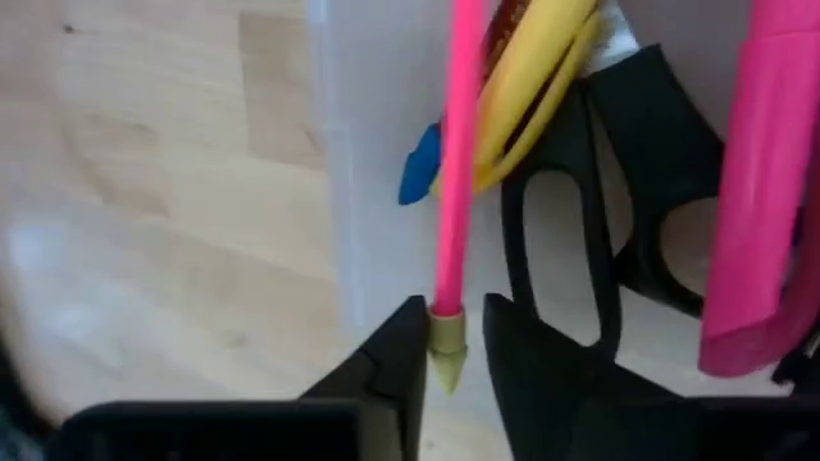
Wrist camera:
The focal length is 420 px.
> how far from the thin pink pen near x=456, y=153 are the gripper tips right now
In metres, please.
0.046 m, roughly.
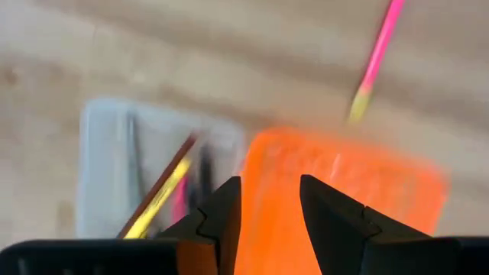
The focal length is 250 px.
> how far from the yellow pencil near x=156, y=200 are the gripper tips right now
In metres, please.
0.149 m, roughly.
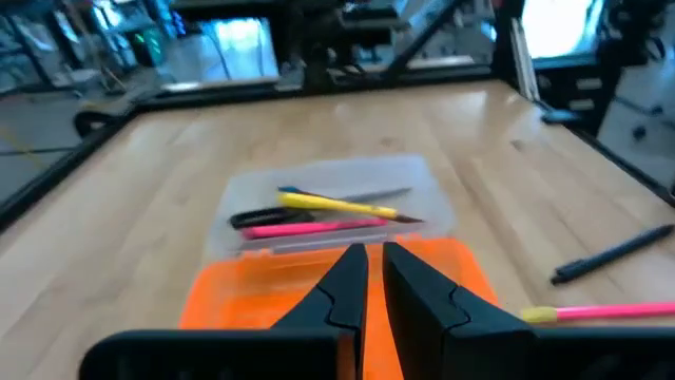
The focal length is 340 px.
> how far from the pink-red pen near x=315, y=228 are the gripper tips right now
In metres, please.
0.220 m, roughly.
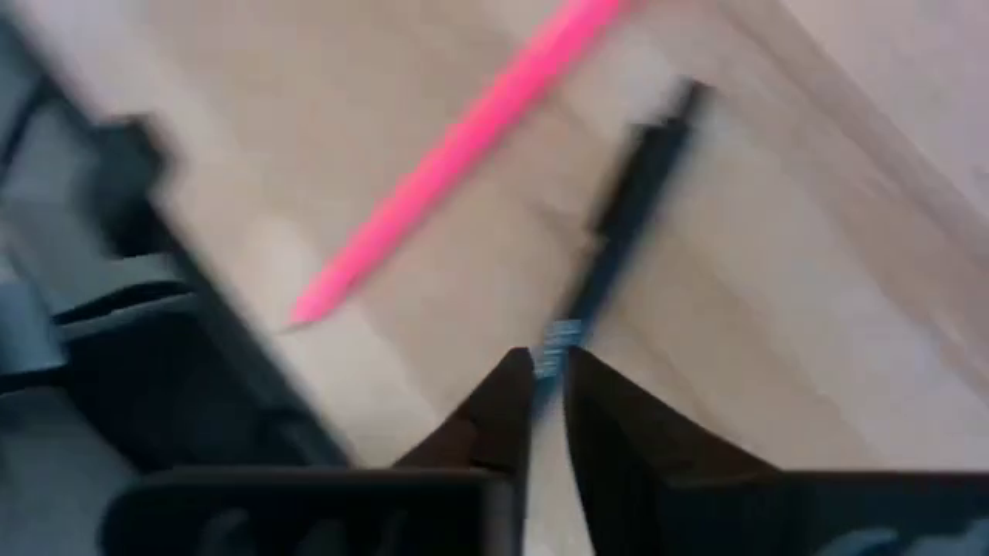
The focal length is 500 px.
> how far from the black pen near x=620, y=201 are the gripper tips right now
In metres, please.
0.044 m, roughly.
